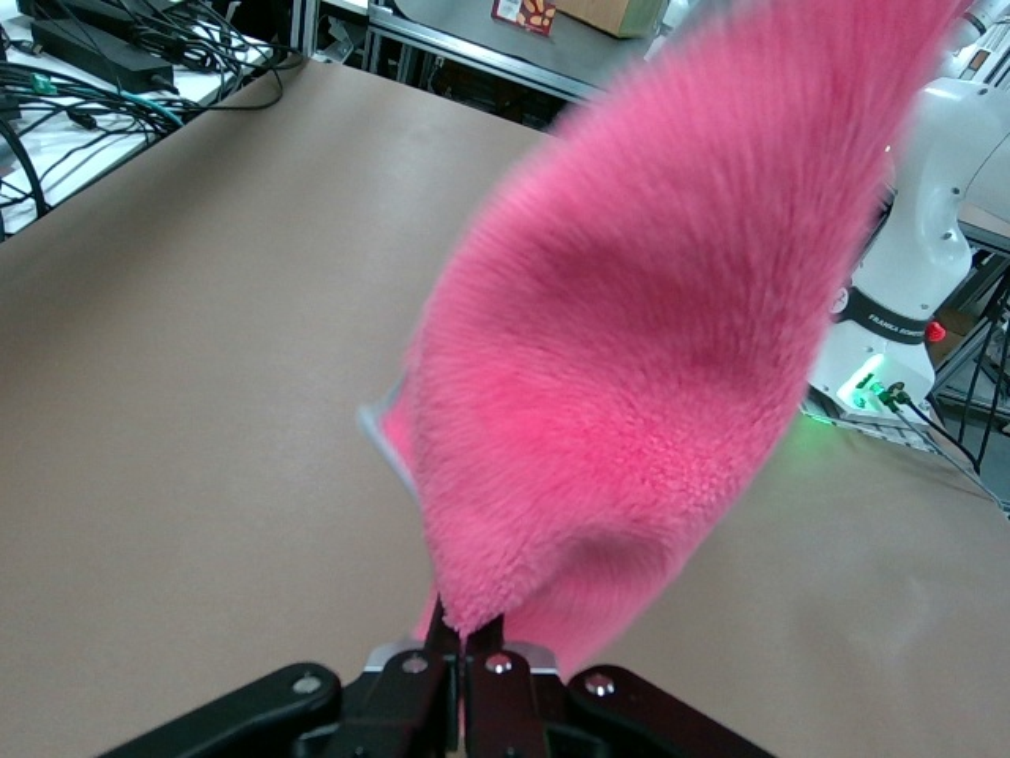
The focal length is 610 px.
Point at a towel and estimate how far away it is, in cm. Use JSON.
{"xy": [611, 354], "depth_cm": 14.9}
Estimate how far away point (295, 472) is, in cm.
50.0
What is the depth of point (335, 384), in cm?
58.7
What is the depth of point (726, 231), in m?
0.13
